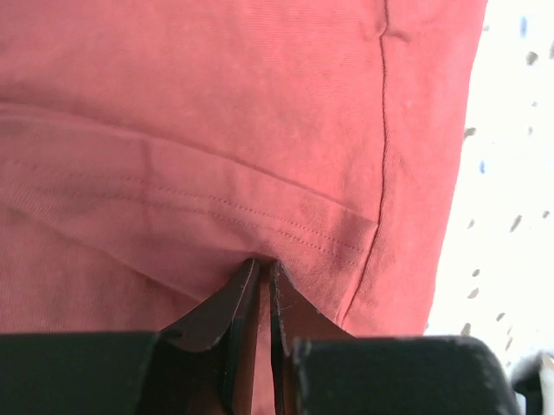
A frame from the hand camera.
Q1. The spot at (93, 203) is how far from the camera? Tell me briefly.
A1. Along the camera's viewing axis, the spot at (93, 203) is 0.11 meters out.

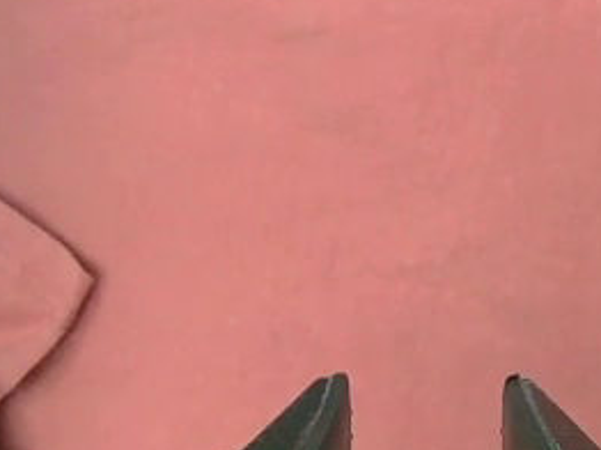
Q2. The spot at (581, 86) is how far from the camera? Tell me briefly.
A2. Along the camera's viewing axis, the spot at (581, 86) is 0.26 meters out.

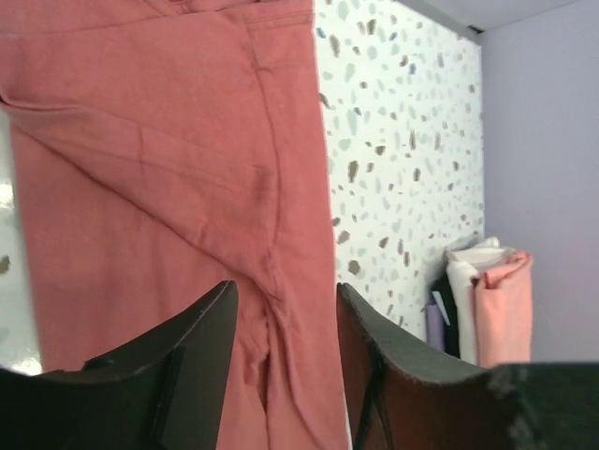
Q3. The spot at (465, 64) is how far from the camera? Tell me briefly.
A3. Along the camera's viewing axis, the spot at (465, 64) is 0.59 meters out.

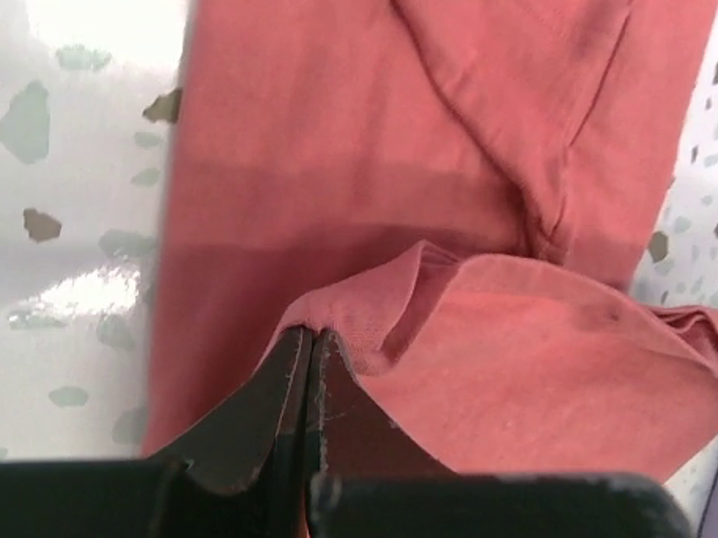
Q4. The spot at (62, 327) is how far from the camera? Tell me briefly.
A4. Along the camera's viewing axis, the spot at (62, 327) is 0.18 meters out.

